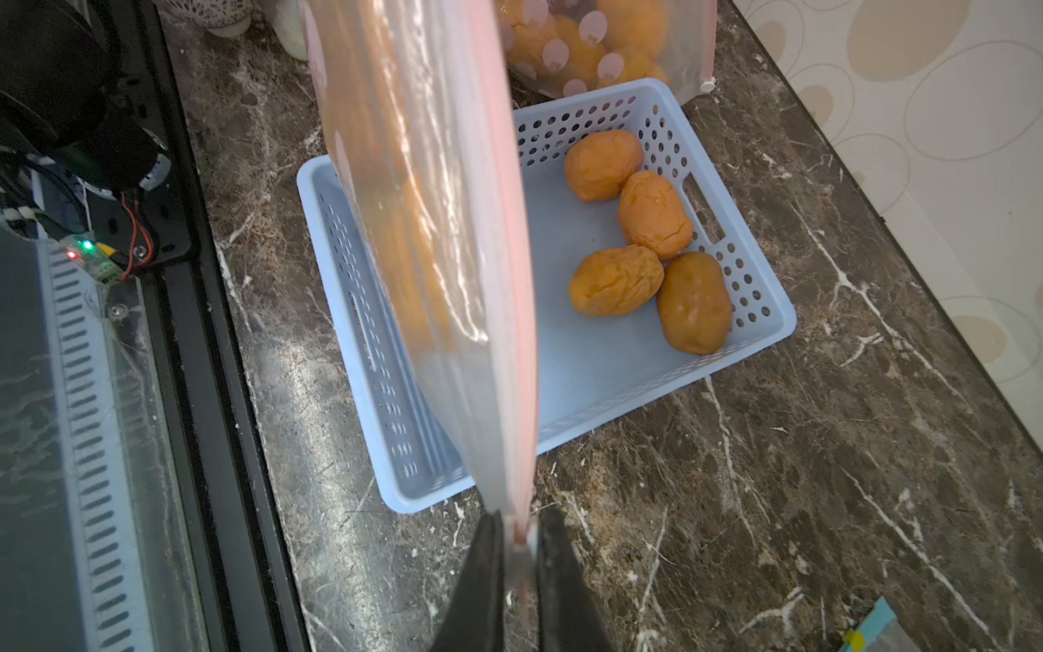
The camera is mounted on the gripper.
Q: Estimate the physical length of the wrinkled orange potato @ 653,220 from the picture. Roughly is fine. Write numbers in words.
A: Three inches.
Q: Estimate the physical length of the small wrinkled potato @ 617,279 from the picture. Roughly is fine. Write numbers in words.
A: Three inches.
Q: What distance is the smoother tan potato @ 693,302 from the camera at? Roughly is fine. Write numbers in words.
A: Thirteen inches.
